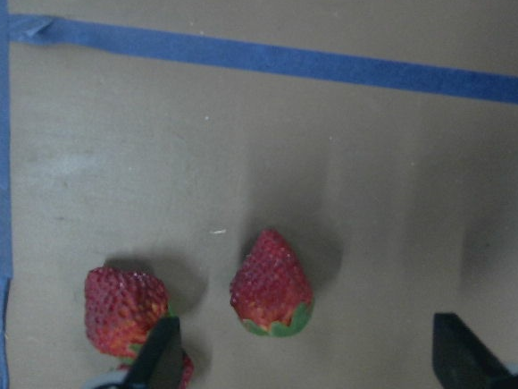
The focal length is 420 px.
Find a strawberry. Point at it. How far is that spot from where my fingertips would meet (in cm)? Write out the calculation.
Where the fingertips would meet: at (304, 325), depth ≈ 16.0 cm
Strawberry: at (270, 290), depth ≈ 14.8 cm
Forward = object depth − fingertip depth = 14.8 − 16.0 = -1.2 cm
Right of the fingertips ≈ -1.3 cm
Down from the fingertips ≈ -1.7 cm
Total distance = √(forward² + right² + down²) = √((-1.2)² + (-1.3)² + (-1.7)²) = 2.5 cm
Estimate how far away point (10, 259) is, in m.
0.17
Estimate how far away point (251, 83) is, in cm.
15.5
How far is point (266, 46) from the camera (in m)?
0.15
